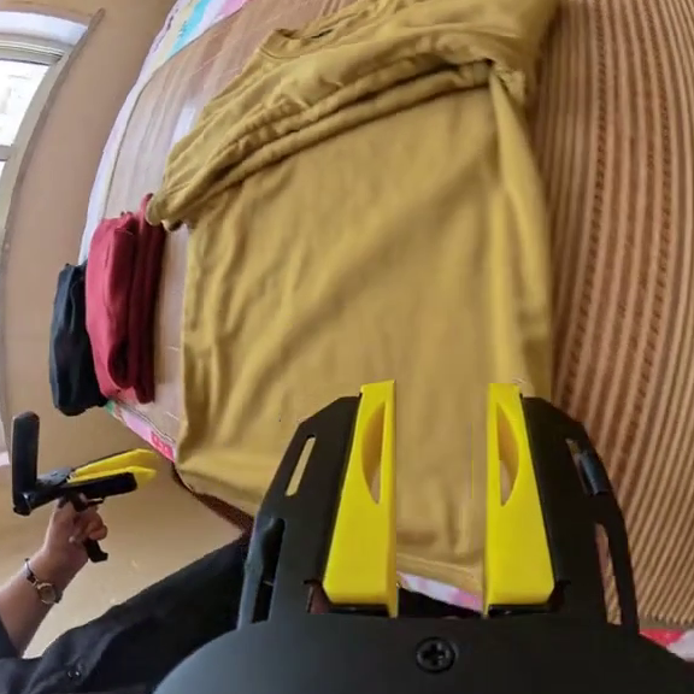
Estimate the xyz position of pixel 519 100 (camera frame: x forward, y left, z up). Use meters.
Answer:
(0.247, -0.144, 0.241)

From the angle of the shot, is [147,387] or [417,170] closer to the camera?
[417,170]

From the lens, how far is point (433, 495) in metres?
0.298

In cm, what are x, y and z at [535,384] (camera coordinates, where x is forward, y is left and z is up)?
(24.0, -14.9, -2.8)

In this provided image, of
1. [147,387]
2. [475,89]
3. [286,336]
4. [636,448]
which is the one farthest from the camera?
[147,387]

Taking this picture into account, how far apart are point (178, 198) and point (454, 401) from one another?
0.502m

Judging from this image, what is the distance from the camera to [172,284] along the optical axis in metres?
0.589

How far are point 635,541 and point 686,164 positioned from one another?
1.159 ft

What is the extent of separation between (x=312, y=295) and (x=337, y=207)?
10.1cm

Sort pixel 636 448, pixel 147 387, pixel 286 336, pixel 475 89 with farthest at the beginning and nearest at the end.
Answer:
pixel 147 387, pixel 286 336, pixel 475 89, pixel 636 448

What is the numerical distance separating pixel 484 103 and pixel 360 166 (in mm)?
147

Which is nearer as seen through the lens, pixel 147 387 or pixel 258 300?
pixel 258 300

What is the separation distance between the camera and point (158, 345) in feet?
2.063

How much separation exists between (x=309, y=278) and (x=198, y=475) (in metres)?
0.356

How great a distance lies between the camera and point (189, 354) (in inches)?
19.72

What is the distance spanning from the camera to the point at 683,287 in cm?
18.5

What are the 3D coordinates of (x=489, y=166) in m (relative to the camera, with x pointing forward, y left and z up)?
(0.276, -0.123, 0.173)

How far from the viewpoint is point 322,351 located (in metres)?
0.378

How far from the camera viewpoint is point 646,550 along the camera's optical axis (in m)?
0.185

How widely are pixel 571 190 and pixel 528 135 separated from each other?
66 millimetres

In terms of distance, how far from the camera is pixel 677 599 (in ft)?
0.515

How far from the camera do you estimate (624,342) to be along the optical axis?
0.702 ft
